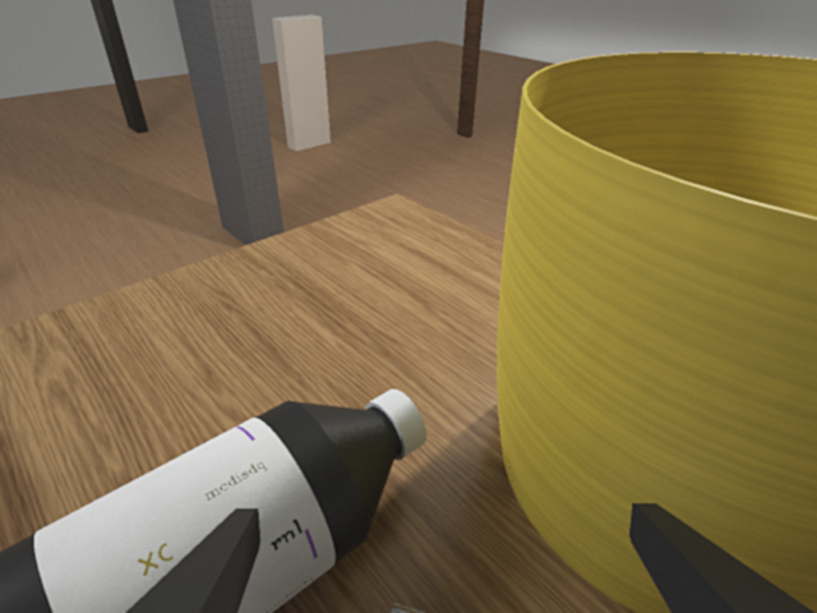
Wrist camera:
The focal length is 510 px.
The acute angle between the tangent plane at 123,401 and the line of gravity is 90°.
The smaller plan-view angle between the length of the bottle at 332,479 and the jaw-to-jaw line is 39°.
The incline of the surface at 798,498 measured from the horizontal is 88°.
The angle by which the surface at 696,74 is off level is 90°.
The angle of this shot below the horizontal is 36°.
